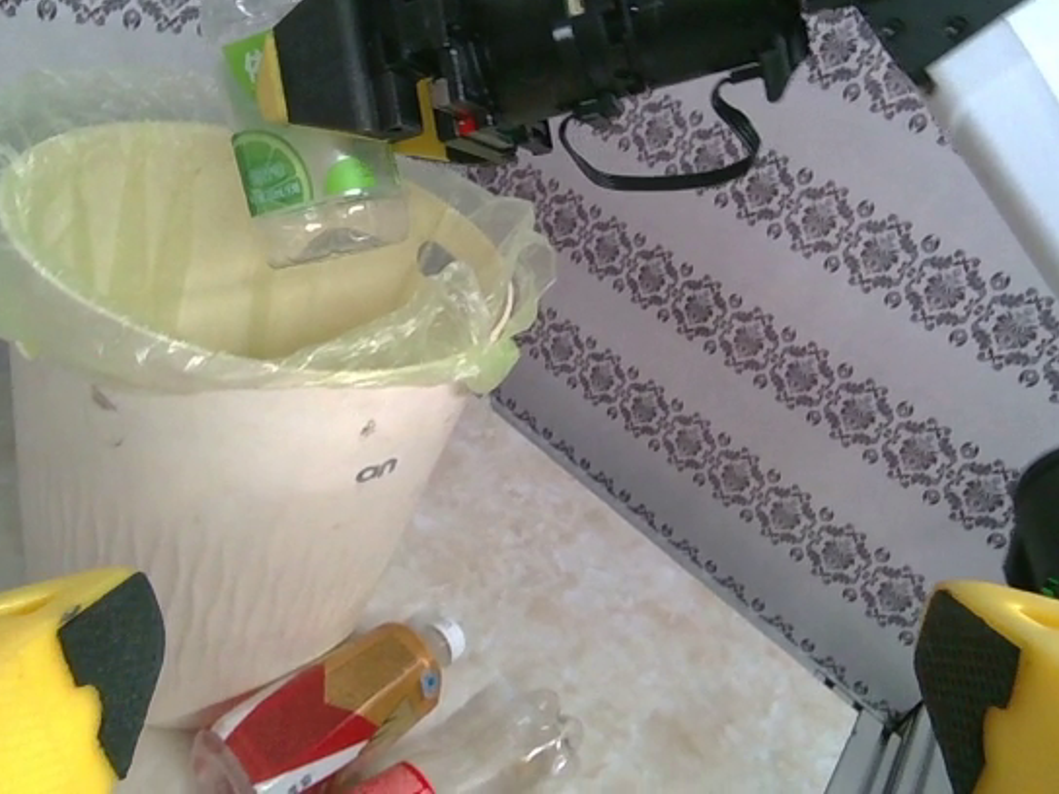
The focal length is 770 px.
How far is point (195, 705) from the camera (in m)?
0.449
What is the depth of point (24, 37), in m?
0.528
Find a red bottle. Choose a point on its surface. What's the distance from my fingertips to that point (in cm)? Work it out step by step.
Where the fingertips would meet: at (538, 612), depth ≈ 9.4 cm
Red bottle: at (322, 707), depth ≈ 44.0 cm
Ahead = object depth - fingertip depth = 44.0 - 9.4 = 34.6 cm
Right of the fingertips ≈ -12.2 cm
Down from the fingertips ≈ 18.2 cm
Total distance = sqrt(ahead^2 + right^2 + down^2) = sqrt(34.6^2 + (-12.2)^2 + 18.2^2) = 41.0 cm
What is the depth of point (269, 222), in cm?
33.6
